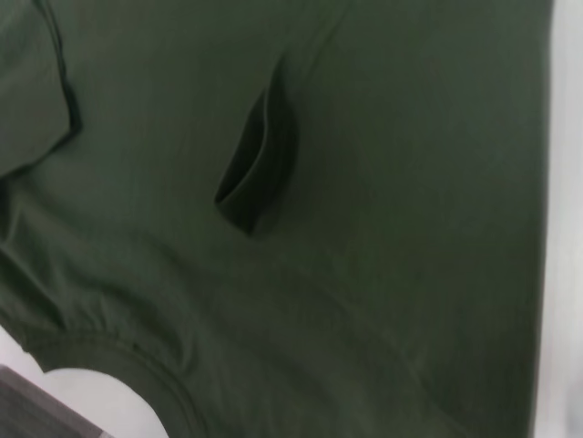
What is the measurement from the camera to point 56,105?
17.10 inches

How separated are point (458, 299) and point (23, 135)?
384 millimetres

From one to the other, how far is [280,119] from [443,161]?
0.095 meters

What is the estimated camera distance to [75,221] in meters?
0.415

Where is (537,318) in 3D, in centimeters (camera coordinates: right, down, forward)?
(9.8, 4.0, 22.6)

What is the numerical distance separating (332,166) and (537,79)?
102 mm

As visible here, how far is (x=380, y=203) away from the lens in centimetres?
26.7

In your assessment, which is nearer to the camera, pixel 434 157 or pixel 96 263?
pixel 434 157

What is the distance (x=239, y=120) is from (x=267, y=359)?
0.138 metres

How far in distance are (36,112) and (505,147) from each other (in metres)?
0.374

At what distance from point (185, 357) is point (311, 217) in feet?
0.428

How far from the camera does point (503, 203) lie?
0.232 metres

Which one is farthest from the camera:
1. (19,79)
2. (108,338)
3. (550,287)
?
(19,79)

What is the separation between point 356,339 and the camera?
10.92 inches

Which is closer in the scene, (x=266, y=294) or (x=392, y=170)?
(x=392, y=170)

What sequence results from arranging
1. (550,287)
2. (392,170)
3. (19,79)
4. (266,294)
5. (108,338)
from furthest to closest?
1. (19,79)
2. (108,338)
3. (266,294)
4. (392,170)
5. (550,287)

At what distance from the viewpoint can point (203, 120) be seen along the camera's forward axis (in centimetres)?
34.1

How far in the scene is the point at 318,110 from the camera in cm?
28.9

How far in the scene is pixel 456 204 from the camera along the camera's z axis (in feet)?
0.800

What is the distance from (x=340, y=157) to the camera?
0.281 m

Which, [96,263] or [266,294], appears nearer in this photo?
[266,294]

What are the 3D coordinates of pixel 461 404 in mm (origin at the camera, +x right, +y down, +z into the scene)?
(72, 81, 245)

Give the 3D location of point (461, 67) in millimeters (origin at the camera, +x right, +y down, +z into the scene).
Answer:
(72, -67, 243)
